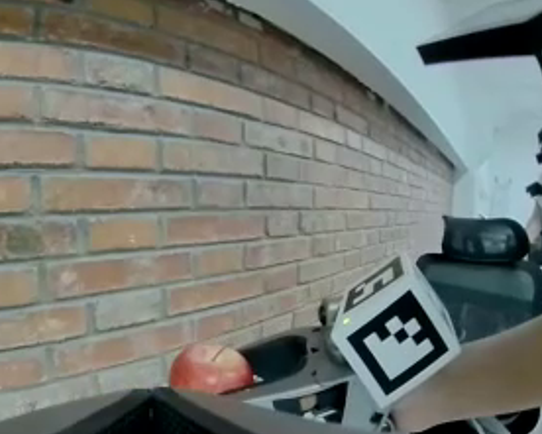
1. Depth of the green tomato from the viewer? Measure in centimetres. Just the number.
not in frame
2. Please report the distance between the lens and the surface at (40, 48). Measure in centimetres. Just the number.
27.7
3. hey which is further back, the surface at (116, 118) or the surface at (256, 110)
surface at (256, 110)
